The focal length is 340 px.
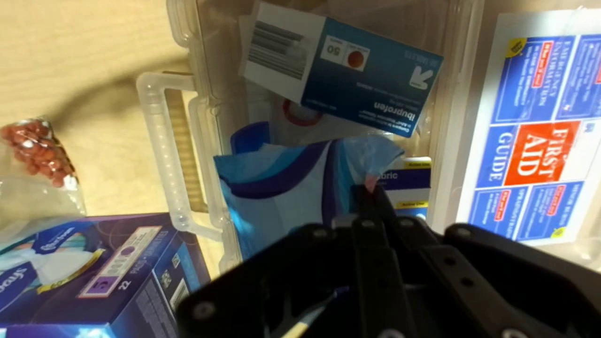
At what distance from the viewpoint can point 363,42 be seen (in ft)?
0.64

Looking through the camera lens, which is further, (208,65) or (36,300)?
(36,300)

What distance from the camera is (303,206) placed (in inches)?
6.85

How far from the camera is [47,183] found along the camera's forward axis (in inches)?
13.26

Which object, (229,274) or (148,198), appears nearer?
(229,274)

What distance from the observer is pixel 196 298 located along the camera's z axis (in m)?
0.09

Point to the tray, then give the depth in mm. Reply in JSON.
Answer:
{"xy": [448, 126], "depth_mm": 241}

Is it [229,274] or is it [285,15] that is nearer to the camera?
[229,274]

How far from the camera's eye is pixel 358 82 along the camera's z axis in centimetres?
20.2

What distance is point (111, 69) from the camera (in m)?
0.29

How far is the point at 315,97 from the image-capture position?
0.673ft

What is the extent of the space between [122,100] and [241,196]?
18.6 centimetres

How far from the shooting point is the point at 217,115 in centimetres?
24.2

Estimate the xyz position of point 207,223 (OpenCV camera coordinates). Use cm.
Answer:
(-8.3, 4.6, 29.8)

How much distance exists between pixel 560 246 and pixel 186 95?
357 millimetres

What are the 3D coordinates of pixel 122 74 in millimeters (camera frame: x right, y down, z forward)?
(-150, -79, 287)

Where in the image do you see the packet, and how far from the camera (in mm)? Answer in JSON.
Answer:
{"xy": [281, 202], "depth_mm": 177}

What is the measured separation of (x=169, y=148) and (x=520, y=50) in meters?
0.26

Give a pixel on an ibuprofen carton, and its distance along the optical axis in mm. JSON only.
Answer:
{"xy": [366, 80], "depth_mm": 202}

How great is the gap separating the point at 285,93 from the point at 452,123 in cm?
12.0
